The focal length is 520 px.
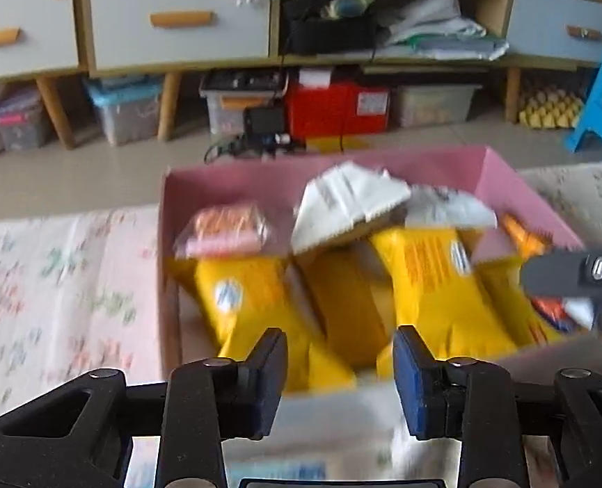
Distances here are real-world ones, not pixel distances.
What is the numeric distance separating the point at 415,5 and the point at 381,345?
1.01 meters

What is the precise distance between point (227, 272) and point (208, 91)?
85.9 centimetres

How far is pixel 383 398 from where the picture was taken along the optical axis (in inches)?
8.64

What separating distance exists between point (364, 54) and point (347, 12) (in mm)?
113

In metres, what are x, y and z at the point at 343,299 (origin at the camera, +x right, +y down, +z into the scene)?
(0.024, 0.032, 0.301)

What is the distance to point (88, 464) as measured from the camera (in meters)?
0.07

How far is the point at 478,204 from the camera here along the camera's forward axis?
0.33 m

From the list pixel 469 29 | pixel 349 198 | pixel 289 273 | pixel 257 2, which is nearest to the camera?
pixel 289 273

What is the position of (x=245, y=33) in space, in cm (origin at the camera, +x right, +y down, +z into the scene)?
(-11.8, -42.2, 98.6)

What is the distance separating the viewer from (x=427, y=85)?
3.820 feet

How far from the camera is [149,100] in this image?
3.545 feet

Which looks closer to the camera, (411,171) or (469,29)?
(411,171)

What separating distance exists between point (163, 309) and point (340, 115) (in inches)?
37.83

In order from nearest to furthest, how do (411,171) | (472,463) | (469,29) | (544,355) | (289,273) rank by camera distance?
(472,463) < (544,355) < (289,273) < (411,171) < (469,29)

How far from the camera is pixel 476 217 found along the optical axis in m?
0.32

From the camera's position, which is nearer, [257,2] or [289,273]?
[289,273]

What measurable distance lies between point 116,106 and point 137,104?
0.155ft

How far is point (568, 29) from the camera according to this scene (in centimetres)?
108.9

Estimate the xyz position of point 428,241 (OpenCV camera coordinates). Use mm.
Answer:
(72, -1, 289)

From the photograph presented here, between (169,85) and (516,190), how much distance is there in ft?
2.88

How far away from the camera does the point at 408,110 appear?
46.95 inches

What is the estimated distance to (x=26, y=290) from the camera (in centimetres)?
31.5

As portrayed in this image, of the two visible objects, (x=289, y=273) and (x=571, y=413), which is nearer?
(x=571, y=413)
